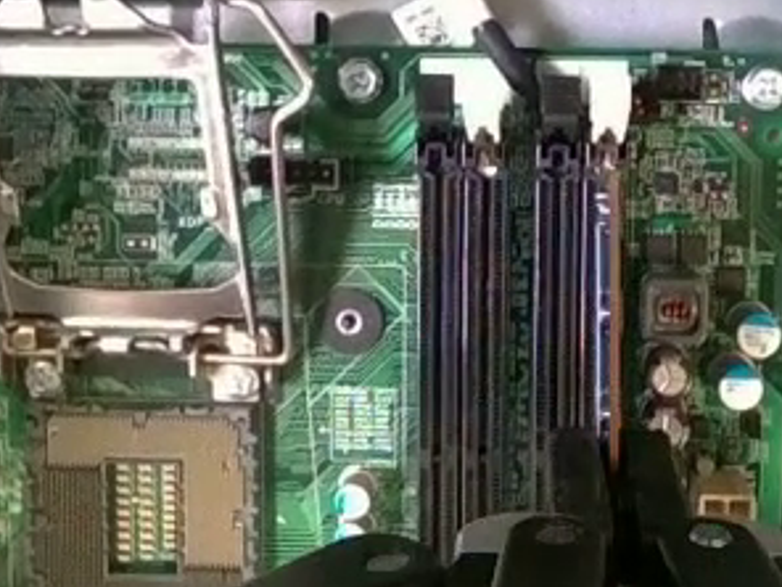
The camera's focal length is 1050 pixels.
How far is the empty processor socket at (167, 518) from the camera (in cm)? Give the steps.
Physical span ≈ 3.9 cm
Endpoints: (35, 518), (252, 518)
Span in pixels = 252 − 35 = 217 px
Distance = focal length × physical span ÷ span in pixels = 1050 × 3.9 ÷ 217 = 18.9 cm
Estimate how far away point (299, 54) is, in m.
0.167
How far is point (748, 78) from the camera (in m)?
0.186
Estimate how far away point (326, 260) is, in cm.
18.7
